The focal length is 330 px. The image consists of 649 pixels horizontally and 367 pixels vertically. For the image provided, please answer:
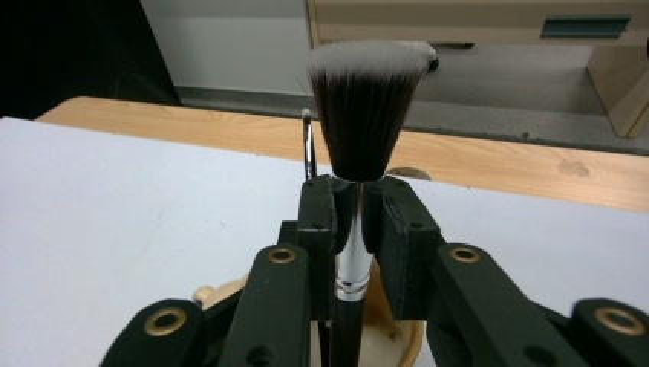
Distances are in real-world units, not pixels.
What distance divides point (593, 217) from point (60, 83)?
5.075ft

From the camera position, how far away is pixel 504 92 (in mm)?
1497

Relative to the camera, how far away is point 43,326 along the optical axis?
22.5 cm

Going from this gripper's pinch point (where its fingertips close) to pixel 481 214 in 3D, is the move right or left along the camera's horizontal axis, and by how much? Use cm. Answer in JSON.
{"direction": "right", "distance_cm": 11.3}

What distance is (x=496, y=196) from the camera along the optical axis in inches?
10.51

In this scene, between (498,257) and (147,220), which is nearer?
(498,257)

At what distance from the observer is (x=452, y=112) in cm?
143.0

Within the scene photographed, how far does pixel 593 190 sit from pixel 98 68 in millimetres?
1537

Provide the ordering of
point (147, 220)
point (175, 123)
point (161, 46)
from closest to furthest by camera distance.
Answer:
1. point (147, 220)
2. point (175, 123)
3. point (161, 46)

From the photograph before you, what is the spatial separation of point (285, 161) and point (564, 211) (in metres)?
0.237

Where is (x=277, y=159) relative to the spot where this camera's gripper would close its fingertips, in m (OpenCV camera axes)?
(-0.054, -0.030, 0.219)

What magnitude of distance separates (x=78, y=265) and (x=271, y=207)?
157 millimetres

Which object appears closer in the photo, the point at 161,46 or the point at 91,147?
the point at 91,147

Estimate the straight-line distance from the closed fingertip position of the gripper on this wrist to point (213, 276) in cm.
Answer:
16.7

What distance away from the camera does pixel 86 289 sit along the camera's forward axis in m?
0.243

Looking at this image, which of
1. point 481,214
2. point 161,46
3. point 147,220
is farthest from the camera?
point 161,46

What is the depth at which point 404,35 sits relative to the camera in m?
1.235

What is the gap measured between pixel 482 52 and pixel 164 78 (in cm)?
161.3

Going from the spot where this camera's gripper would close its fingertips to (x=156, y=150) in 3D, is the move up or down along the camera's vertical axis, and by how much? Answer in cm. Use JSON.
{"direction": "up", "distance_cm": 4.2}

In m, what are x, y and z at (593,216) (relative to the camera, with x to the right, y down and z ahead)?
(0.199, 0.025, 0.244)

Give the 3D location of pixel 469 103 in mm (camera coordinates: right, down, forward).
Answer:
(644, -354, 1467)

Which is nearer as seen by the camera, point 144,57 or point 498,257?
point 498,257

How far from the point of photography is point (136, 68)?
1.346m

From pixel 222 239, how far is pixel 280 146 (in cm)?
14.5

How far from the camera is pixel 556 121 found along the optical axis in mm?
1314

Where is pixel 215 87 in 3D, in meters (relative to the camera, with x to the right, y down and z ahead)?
(-0.529, -0.465, 1.618)

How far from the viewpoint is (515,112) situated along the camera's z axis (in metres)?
1.385
